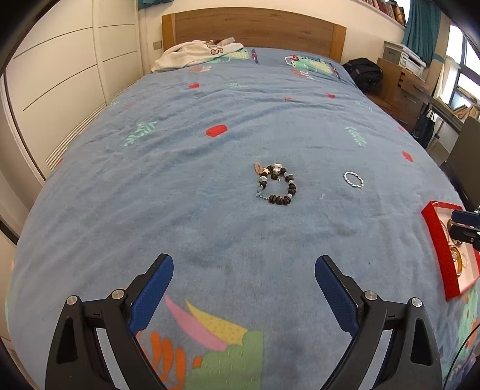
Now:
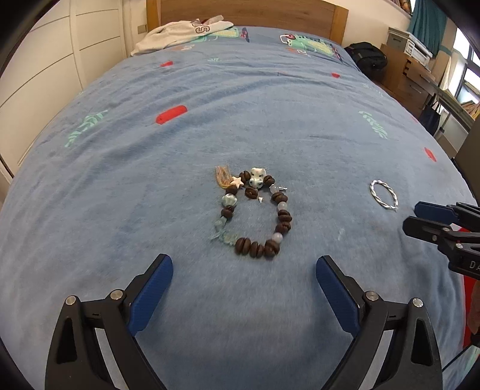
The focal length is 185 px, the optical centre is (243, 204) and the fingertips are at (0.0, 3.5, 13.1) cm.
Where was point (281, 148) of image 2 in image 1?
[288, 154]
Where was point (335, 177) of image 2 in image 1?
[320, 169]
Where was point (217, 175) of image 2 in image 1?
[255, 167]
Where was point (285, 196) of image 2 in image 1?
[292, 178]
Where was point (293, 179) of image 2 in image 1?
[296, 170]
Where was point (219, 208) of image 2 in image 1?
[258, 183]
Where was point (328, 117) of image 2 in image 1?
[320, 133]
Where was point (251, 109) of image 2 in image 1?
[268, 129]
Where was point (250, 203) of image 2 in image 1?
[274, 181]
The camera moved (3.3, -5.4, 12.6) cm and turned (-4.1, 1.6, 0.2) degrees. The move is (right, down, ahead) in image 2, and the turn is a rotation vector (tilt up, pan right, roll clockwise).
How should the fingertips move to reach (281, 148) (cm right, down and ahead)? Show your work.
Same point in image 1: (288, 154)
Lens distortion: small
With the camera's turn undone = (288, 154) rotated by (4.1, -1.6, -0.2) degrees = (283, 140)
Shift in y = 140 - 148 = -8 px, too small to triangulate
Depth by eye ~ 18.2 cm
Right of the camera ~ 3.9 cm
Down from the camera ~ -5.8 cm
Offset = (right, down, depth) - fingertips = (3.9, -5.8, 18.2) - (0.0, 3.5, 13.1) = (3.9, -9.3, 5.1) cm
Between the fingers? no
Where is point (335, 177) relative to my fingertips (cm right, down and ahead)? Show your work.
Same point in image 1: (320, 169)
Lens distortion: significant, but it mostly cancels in the depth
With the camera's turn undone = (320, 169) rotated by (4.1, -1.6, -0.2) degrees = (315, 155)
Shift in y = 155 - 177 = -22 px
Pixels from centre = 155 - 204 = -49 px
Depth = (focal length * move down - pixels from centre * move ahead) / shift = (185 * (-5.4) - (-49) * 12.6) / (-22) = (-999 - (-617.4)) / (-22) = -381.6 / (-22) = 17.3 cm
Right of the camera ~ 9.4 cm
Down from the camera ~ -2.8 cm
Offset = (right, down, depth) - fingertips = (9.4, -2.8, 17.3) - (0.0, 3.5, 13.1) = (9.4, -6.3, 4.2) cm
Between the fingers? no
